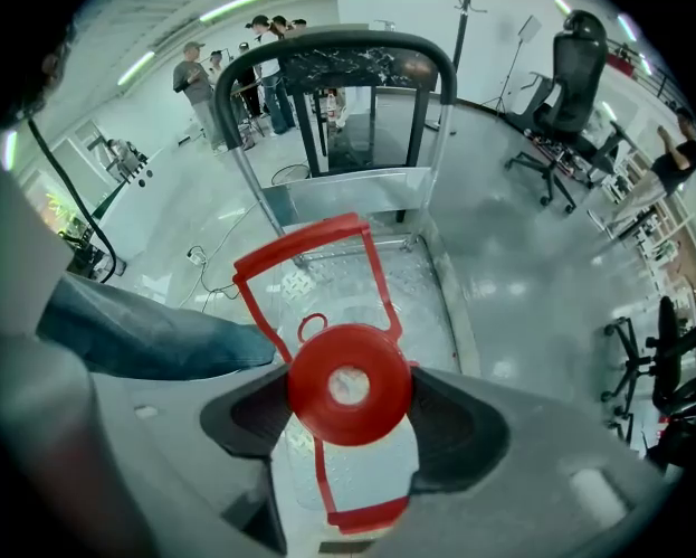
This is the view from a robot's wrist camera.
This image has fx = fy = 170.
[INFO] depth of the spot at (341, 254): 69 cm
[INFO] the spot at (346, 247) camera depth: 69 cm
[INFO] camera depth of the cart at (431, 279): 62 cm
